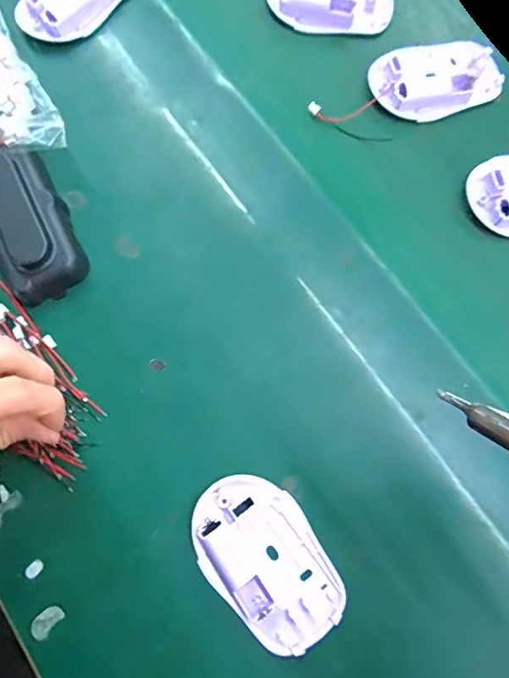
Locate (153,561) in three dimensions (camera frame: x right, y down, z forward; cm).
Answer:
(-5.8, 12.8, 29.0)

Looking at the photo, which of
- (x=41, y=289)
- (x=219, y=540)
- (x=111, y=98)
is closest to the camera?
(x=219, y=540)

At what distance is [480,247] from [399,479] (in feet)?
0.546

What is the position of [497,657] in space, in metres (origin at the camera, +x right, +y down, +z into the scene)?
(0.132, 0.173, 0.276)

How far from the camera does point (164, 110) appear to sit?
0.351 m

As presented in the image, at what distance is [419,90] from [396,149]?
0.141ft

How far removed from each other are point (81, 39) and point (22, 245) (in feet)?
0.572

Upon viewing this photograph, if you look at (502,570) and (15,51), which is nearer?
(502,570)

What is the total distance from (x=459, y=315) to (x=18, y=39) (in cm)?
36.5

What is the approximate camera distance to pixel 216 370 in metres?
0.318

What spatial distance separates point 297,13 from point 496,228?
0.714 feet

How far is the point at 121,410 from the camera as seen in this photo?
31.3cm

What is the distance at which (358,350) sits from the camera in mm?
317

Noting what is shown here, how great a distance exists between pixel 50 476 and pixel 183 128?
0.807 feet

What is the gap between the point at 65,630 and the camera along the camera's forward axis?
0.284m

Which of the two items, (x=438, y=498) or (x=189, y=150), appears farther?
(x=189, y=150)

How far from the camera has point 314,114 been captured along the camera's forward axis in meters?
0.356

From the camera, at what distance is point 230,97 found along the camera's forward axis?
1.161 ft

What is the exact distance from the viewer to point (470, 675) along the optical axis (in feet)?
0.907

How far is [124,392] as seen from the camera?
0.315 metres

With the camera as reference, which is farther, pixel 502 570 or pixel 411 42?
pixel 411 42

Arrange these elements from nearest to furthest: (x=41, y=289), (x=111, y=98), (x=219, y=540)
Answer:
(x=219, y=540), (x=41, y=289), (x=111, y=98)

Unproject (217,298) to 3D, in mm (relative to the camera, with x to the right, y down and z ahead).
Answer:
(-24, -26, 326)
